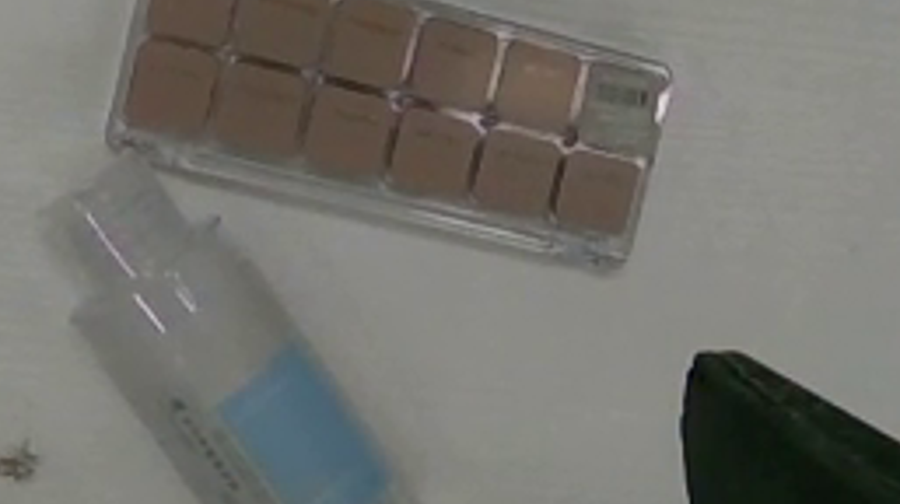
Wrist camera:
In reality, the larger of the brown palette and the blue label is the brown palette.
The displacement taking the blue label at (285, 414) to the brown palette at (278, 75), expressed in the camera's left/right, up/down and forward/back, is 2 millimetres left, 74 millimetres up and 21 millimetres forward.
